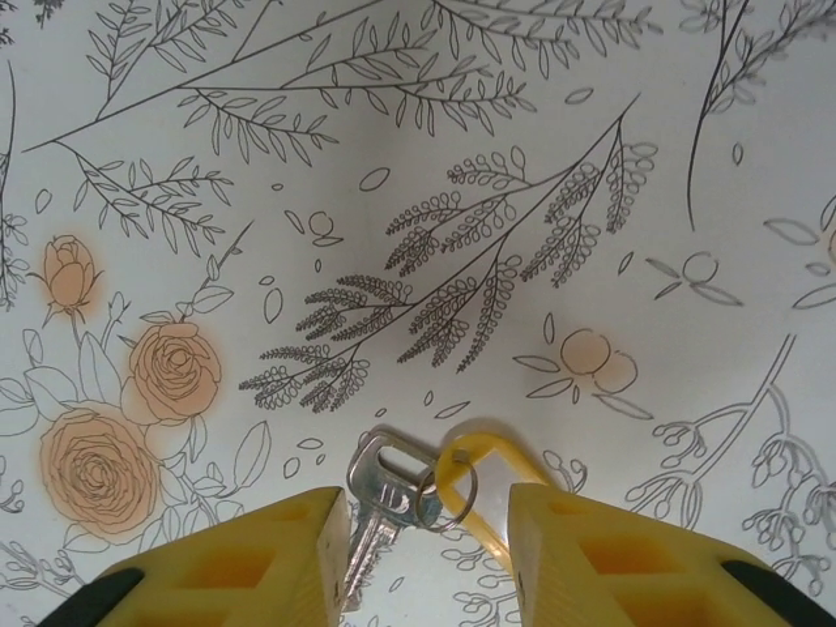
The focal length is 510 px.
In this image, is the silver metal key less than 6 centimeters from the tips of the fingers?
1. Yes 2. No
1.
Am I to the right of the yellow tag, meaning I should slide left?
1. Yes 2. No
2.
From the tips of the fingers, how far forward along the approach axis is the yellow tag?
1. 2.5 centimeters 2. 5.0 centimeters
1.
